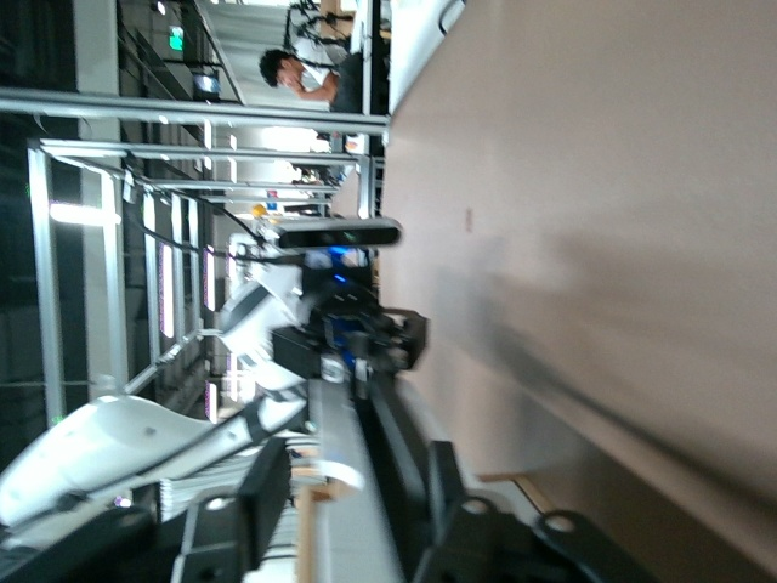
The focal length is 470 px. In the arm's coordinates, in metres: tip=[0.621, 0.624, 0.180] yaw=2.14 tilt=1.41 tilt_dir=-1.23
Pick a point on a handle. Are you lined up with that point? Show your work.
Handle: pixel (395, 437)
Where the gripper would land if lowered vertically: right of the picture
Error right in the picture ≈ -0.045 m
Error up in the picture ≈ 0.000 m
Picture right, in the arm's axes = (cos(yaw), sin(yaw)) = (cos(2.14), sin(2.14)) = (-0.539, 0.842)
Picture up, in the arm's axes = (-sin(yaw), cos(yaw)) = (-0.842, -0.539)
Move = error right * picture right + error up * picture up = -0.045 * (-0.539, 0.842) + 0.000 * (-0.842, -0.539) = (0.024, -0.038) m
Goal = tip + move = (0.621, 0.624) + (0.024, -0.038) = (0.645, 0.586) m
Distance to move = sqrt(0.024^2 + (-0.038)^2) = 0.045 m
Lined up (within 0.02 m)? 0.045 >= 0.02, so no
